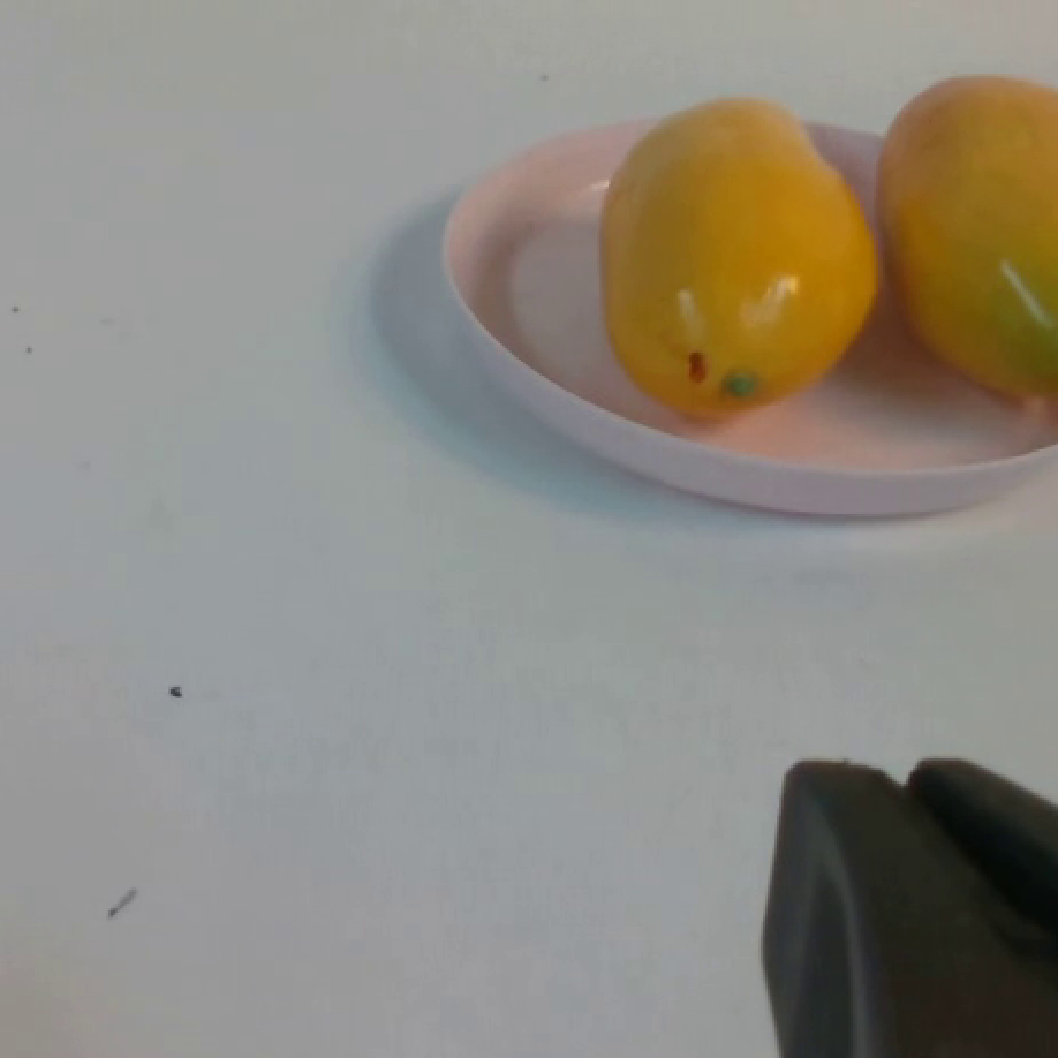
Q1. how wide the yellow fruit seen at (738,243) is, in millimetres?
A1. 63 mm

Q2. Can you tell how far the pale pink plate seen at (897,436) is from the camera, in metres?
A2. 0.348 m

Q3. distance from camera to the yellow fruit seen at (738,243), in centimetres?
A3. 31.5 cm

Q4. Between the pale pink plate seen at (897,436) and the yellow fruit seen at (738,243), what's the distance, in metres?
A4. 0.071 m

